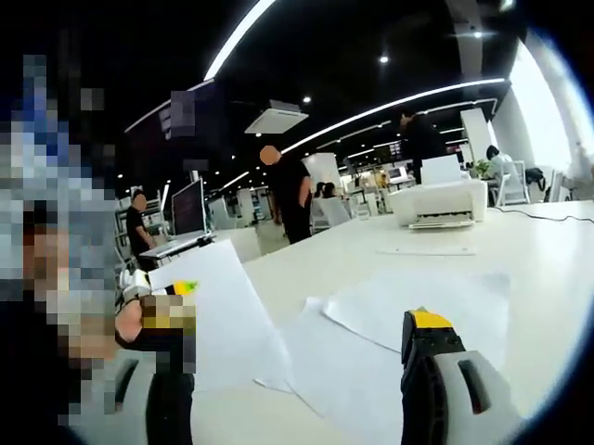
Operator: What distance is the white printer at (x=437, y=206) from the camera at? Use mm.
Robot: Approx. 621 mm.
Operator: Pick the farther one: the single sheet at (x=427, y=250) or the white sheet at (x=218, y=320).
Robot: The single sheet.
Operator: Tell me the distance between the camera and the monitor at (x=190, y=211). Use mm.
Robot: Approx. 801 mm.
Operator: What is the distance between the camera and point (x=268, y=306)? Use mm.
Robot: Approx. 372 mm.
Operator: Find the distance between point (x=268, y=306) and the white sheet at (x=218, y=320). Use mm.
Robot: Approx. 113 mm.
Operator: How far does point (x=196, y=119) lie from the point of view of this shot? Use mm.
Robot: Approx. 704 mm.
